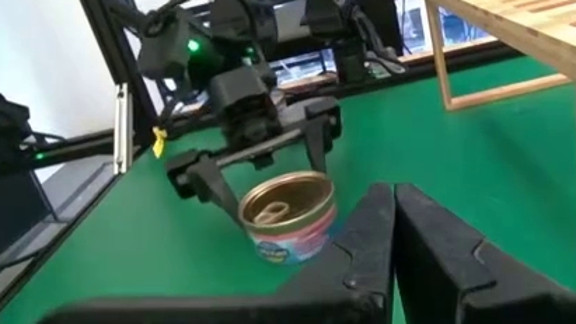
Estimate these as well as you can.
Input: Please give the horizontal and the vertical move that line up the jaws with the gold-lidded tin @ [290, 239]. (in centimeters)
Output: 6.1 to the left, then 16.3 down
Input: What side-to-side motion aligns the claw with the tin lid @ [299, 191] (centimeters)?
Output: 5.9 to the left
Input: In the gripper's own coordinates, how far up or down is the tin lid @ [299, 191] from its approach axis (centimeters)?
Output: 14.8 down
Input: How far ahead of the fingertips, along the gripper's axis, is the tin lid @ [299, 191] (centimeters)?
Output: 27.3
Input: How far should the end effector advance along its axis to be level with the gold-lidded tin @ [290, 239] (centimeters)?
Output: 22.0
